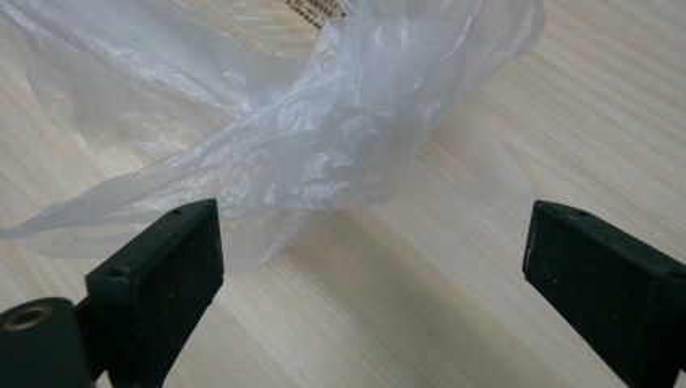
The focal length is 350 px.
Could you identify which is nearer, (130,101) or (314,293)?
(314,293)

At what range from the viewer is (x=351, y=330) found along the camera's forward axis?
157 mm

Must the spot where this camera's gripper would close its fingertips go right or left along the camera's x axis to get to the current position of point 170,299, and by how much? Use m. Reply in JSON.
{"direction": "left", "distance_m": 0.044}

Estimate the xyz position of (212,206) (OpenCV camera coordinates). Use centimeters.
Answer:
(-3.3, 0.3, 9.0)

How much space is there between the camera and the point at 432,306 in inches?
6.16

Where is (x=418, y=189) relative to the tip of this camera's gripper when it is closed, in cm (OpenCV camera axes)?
(2.8, -1.1, 5.8)

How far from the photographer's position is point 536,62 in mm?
180

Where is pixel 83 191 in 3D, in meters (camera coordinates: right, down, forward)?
(-0.138, -0.002, 0.186)

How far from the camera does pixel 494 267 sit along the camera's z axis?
0.16 metres

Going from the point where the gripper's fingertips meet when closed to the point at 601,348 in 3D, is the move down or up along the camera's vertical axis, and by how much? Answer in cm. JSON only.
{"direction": "down", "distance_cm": 2.5}

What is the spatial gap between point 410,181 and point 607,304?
106mm

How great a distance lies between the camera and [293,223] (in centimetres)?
16.5

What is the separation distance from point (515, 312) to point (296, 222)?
0.10m

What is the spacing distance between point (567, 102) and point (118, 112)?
0.23 meters

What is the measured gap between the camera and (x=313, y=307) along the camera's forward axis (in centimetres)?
16.1

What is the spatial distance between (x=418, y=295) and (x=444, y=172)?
0.06 m

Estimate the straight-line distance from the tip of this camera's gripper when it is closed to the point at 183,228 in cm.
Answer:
5.6

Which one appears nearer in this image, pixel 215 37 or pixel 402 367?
pixel 402 367

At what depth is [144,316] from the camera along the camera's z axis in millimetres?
63

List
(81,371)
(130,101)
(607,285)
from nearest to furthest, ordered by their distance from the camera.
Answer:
(81,371), (607,285), (130,101)

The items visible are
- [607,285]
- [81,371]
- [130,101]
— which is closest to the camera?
[81,371]

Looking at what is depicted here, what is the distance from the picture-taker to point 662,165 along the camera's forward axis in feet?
0.53

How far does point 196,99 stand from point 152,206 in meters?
0.06

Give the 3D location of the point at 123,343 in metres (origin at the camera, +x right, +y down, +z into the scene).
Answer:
(-0.039, 0.027, 0.062)

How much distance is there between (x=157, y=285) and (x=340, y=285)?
105 millimetres

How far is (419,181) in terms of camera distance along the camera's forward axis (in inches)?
6.73
